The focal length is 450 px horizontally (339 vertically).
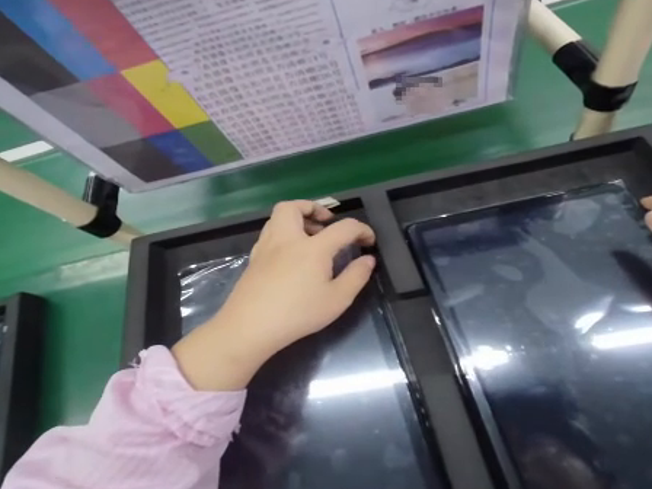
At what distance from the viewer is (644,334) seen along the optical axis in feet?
0.914

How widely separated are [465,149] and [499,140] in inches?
1.75

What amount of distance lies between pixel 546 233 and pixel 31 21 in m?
0.342

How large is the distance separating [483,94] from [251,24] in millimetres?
173

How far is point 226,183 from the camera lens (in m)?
0.669

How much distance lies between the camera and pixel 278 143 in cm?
32.8

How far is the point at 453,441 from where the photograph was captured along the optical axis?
10.60 inches

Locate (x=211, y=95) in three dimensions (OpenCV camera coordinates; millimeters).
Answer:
(-71, -124, 270)

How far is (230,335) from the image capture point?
0.265 meters

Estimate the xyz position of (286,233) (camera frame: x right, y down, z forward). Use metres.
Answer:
(-0.027, -0.011, 0.309)

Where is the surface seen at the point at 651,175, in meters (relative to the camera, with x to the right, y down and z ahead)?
(0.238, -0.068, 0.329)

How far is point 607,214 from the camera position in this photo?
31.5cm

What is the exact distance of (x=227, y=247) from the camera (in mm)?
418

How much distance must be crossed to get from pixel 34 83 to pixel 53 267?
449 millimetres

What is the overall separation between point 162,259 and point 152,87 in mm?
219

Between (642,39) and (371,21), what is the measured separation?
18.5cm

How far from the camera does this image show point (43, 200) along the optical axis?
0.391m

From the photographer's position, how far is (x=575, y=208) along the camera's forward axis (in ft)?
1.055
